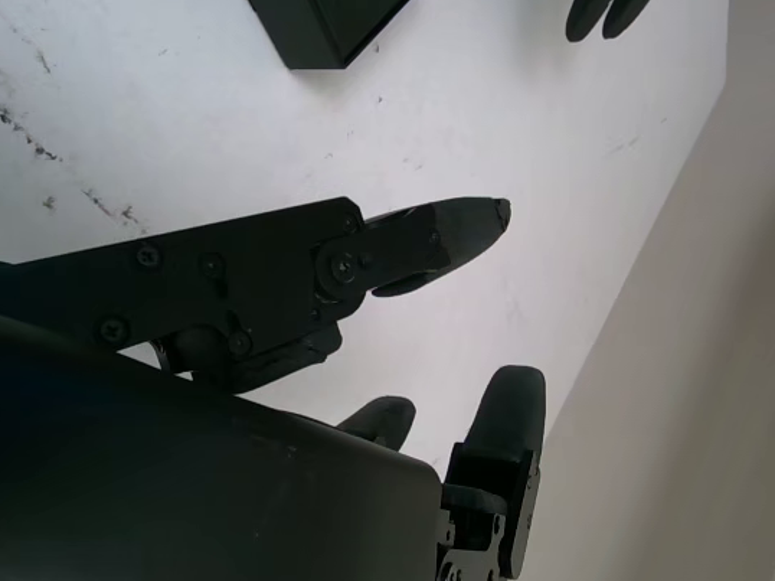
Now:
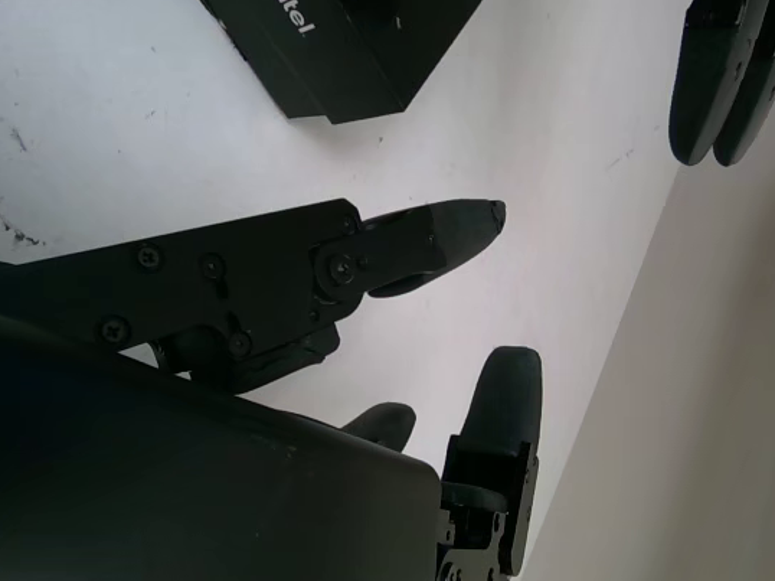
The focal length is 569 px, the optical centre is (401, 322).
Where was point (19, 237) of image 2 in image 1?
[39, 150]
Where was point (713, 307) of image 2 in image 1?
[711, 304]
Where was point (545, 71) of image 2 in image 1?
[549, 50]
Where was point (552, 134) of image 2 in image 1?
[553, 113]
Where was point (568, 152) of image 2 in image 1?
[568, 132]
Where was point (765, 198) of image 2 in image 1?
[772, 199]
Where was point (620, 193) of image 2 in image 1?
[621, 180]
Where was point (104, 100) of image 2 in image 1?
[121, 34]
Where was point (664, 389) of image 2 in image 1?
[655, 381]
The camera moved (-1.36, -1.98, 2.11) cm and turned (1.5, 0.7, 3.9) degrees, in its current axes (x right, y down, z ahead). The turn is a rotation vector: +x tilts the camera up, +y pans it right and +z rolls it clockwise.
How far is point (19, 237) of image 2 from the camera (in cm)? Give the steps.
In image 1: (39, 150)
Lens distortion: small
Without the rotation = (39, 150) rotated by (-1.5, -0.7, -3.9) degrees = (21, 190)
Parallax in y = 190 - 237 = -47 px
Pixels from centre = 190 - 322 = -132 px
Depth = (focal length * move down - pixels from centre * move ahead) / parallax = (569 * (-1.98) - (-132) * 2.11) / (-47) = (-1126.62 - (-278.52)) / (-47) = -848.1 / (-47) = 18.0 cm
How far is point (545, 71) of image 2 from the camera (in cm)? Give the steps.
In image 1: (549, 50)
Lens distortion: small
Without the rotation = (549, 50) rotated by (-1.5, -0.7, -3.9) degrees = (522, 60)
Parallax in x = 522 - 545 = -23 px
Pixels from centre = 522 - 401 = 121 px
Depth = (focal length * move right - pixels from centre * move ahead) / parallax = (569 * (-1.36) - 121 * 2.11) / (-23) = (-773.84 - 255.31) / (-23) = -1029.15 / (-23) = 44.7 cm
